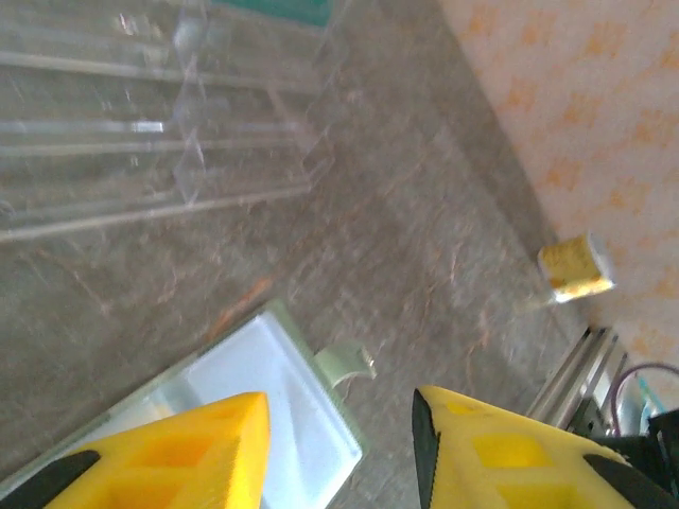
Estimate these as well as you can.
I want to know how far the small yellow block at [575, 268] is from the point at [303, 364].
=> around 16 in
Estimate depth: the small yellow block at [575, 268].
=> around 19 in
For this image, is the camera closer to the point at [184, 300] or not, when compared with the point at [434, 238]?
=> yep
Measure the point at [124, 197] to the point at [434, 238], straight line.
=> around 10 in
closer one? the point at [653, 331] / the point at [303, 364]
=> the point at [303, 364]
